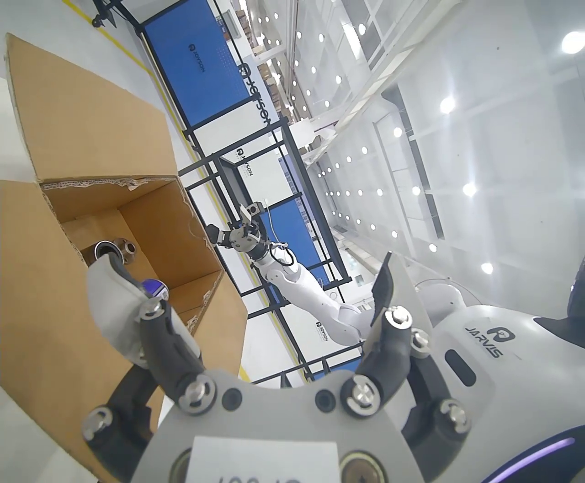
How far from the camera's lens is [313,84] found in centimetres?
532.3

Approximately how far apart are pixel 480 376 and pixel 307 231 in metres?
2.954

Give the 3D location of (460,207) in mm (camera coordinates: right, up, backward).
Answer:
(3659, 769, -4273)

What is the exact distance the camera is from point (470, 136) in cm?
368.7

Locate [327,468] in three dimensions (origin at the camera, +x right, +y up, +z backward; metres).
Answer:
(0.010, -0.047, -0.044)

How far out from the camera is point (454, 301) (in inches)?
19.18

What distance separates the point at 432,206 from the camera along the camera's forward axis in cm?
473.3

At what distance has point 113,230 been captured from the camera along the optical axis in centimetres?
40.8

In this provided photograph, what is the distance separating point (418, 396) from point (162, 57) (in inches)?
157.04

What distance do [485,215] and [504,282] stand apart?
4.511 ft

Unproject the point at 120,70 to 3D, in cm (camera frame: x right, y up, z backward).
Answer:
(-151.2, 166.3, -193.4)

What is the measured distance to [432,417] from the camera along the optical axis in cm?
6.2

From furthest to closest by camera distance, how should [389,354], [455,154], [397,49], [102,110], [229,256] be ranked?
[455,154]
[397,49]
[229,256]
[102,110]
[389,354]

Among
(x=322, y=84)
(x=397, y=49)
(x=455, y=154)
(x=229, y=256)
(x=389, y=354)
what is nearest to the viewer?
(x=389, y=354)

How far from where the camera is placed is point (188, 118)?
289.4cm

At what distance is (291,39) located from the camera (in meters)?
4.659

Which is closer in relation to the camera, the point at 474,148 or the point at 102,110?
the point at 102,110

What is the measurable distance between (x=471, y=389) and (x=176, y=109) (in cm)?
371.7

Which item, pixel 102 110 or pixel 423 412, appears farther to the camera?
pixel 102 110

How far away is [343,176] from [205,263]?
20.894 feet

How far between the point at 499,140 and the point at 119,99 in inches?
203.75

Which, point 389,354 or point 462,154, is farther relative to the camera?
point 462,154

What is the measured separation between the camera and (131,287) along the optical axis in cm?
7.9
